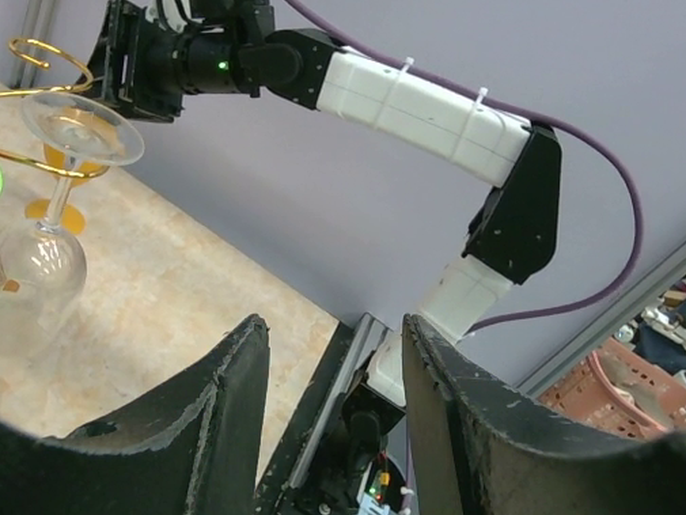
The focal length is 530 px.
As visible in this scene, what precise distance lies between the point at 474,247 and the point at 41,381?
0.455 m

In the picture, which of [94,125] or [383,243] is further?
[383,243]

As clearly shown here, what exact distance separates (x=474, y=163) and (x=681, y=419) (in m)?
0.840

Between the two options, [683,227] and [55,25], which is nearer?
[683,227]

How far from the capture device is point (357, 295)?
0.936 m

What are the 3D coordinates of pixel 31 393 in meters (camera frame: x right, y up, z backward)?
(-0.314, -0.137, -0.524)

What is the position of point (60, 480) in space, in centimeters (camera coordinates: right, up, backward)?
(-2.4, -1.9, -4.5)

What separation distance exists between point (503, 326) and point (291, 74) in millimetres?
595

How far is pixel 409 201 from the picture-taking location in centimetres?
83.6

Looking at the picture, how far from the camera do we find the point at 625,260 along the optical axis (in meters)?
0.781

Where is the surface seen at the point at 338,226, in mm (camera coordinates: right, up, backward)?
(-7, 52, -887)

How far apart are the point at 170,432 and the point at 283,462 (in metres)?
0.614

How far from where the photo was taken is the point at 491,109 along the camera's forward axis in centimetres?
45.2

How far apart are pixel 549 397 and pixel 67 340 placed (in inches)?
30.51

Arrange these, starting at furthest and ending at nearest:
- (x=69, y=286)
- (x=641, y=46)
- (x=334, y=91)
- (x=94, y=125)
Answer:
(x=641, y=46), (x=334, y=91), (x=69, y=286), (x=94, y=125)

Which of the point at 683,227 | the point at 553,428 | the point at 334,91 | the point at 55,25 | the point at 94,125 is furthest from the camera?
the point at 55,25

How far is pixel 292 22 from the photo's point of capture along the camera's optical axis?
2.500 ft

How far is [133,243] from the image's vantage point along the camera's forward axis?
76.1cm

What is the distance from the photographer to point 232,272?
837 mm

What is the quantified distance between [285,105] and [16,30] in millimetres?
469

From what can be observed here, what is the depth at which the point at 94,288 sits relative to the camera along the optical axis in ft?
2.177

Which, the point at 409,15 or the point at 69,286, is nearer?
the point at 69,286

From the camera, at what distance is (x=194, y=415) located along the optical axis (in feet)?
0.261
